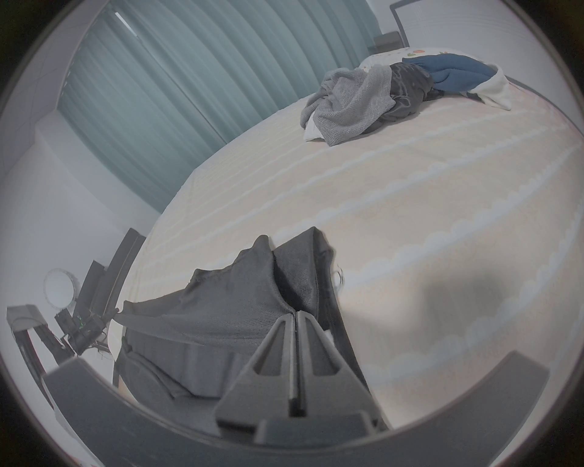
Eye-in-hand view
depth from camera for pixel (157, 208)
Round it. That's 1.91 m.
How far is pixel (325, 166) located from pixel (351, 250)? Round it. About 0.15 m, straight-line.
What's the depth of pixel (325, 166) in this frame? Round it. Approximately 0.23 m.
Kindly provide the distance between pixel (236, 337) and pixel (173, 122). Round it. That's roughly 1.87 m.
